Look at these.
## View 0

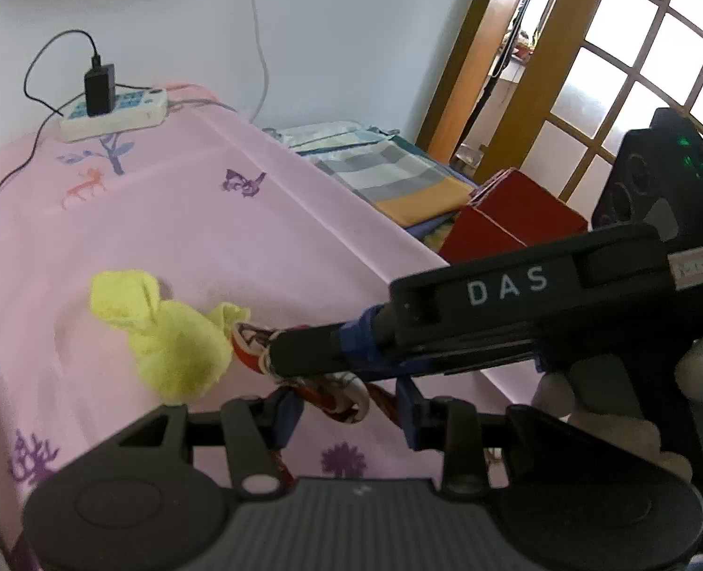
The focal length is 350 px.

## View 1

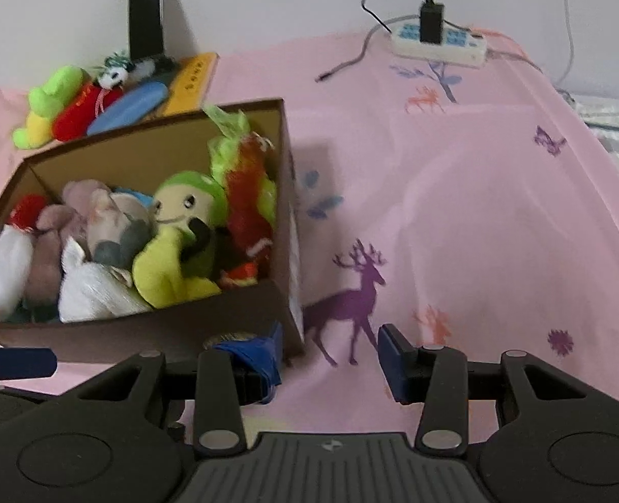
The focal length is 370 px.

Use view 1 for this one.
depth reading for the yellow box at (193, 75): 0.583 metres
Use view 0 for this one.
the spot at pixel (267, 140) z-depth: 0.412 metres
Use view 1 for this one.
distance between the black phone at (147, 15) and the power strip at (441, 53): 0.497 metres
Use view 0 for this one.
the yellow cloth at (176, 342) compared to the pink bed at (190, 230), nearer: the yellow cloth
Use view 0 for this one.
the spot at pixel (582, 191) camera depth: 1.057 metres
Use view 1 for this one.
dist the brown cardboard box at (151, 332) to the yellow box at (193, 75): 0.524 metres
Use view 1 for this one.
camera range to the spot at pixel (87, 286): 0.259 metres
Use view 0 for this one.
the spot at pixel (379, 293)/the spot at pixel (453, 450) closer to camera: the spot at pixel (453, 450)
